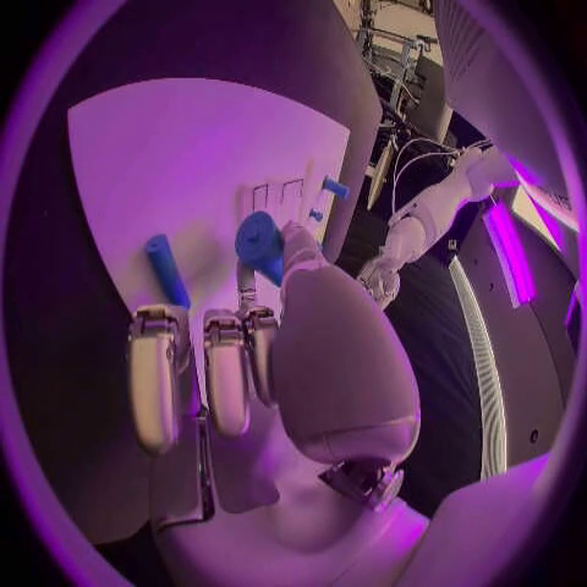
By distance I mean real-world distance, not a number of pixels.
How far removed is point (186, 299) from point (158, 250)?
3.9cm

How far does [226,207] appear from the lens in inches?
4.75

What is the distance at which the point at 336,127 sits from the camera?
0.207 meters

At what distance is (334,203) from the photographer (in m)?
0.375

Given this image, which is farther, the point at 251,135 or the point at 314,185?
the point at 314,185

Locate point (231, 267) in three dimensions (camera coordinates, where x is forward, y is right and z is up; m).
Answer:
(0.157, -0.057, 0.021)

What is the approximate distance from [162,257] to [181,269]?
0.108 ft

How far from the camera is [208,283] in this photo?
0.138 metres

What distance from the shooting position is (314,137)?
173mm

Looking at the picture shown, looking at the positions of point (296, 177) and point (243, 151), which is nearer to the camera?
point (243, 151)

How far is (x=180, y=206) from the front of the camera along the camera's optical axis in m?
0.087

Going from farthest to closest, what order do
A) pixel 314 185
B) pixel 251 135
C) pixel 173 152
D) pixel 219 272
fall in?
pixel 314 185 > pixel 219 272 > pixel 251 135 > pixel 173 152

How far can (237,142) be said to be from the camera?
100 millimetres

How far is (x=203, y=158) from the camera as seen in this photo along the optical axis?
85 millimetres

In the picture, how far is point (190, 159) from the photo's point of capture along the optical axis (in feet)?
0.256

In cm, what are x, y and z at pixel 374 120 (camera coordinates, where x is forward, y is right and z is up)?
(37.9, 28.0, 45.1)

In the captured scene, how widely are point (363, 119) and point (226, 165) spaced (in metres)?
0.405

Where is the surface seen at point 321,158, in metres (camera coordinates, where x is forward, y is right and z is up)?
(0.209, 0.047, 0.159)

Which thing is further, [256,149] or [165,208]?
[256,149]

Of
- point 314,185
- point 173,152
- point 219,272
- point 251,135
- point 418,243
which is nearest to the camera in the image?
point 173,152

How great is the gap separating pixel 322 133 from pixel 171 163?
0.196 metres

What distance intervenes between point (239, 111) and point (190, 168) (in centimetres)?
4.9

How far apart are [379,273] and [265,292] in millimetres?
281
